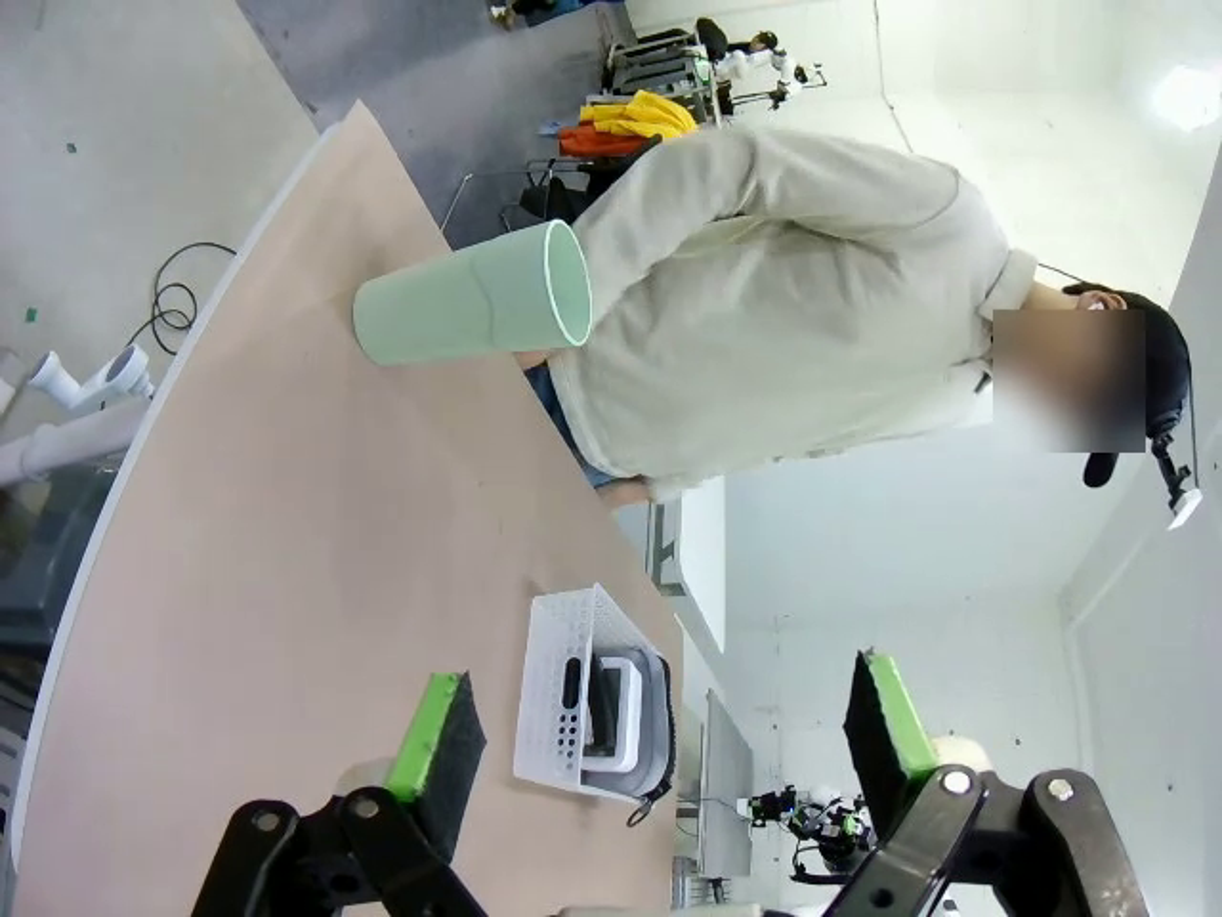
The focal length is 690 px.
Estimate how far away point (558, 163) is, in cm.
268.5
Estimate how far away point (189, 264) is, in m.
1.17
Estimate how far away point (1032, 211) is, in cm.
357.6
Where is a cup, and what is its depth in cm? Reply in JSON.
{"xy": [480, 295], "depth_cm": 43.4}
